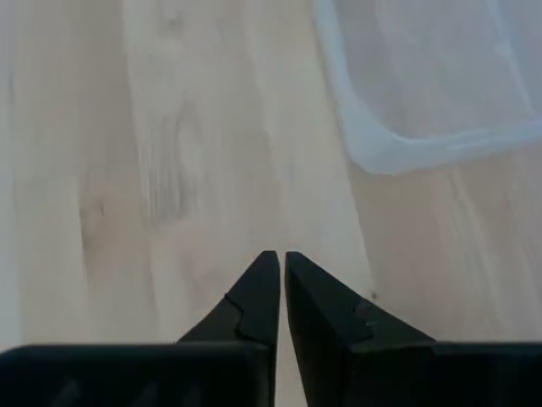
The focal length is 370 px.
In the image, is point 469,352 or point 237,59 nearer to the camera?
point 469,352

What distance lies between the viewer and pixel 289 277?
0.10 metres

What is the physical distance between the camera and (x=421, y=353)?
0.128ft

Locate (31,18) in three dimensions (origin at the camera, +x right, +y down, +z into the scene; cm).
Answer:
(-19.8, -15.2, 28.9)

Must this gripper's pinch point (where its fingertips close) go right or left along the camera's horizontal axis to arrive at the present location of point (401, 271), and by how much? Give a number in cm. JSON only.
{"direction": "right", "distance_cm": 7.7}

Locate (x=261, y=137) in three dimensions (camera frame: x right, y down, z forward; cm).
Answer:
(-0.7, -4.6, 25.6)

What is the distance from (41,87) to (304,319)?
0.961 ft

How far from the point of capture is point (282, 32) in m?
0.27

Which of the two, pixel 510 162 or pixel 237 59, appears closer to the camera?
pixel 510 162

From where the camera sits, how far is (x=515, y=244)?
231 millimetres

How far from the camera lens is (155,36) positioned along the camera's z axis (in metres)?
0.28

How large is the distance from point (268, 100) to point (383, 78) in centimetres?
8.1

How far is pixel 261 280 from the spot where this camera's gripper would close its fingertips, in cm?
2.6

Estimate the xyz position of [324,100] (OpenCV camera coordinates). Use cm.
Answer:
(3.7, -7.2, 25.9)

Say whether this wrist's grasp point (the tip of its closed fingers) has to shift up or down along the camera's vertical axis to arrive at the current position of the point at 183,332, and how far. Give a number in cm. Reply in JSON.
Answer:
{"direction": "down", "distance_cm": 6.3}

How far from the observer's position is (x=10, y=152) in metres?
0.27

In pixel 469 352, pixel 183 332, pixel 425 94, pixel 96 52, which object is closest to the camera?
pixel 469 352

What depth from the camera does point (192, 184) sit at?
25.2 cm

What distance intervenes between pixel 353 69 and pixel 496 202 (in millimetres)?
128

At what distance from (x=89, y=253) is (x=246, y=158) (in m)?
0.13

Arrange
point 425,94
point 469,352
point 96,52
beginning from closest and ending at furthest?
point 469,352
point 425,94
point 96,52

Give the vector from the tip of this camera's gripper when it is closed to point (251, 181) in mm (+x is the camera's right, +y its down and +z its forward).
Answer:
(-18, -35, 140)

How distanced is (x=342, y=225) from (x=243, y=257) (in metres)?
0.07

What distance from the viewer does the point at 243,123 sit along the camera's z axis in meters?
0.26

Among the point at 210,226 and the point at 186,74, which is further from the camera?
the point at 186,74

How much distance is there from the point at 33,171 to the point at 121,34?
12.5 centimetres

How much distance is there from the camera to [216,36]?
275mm
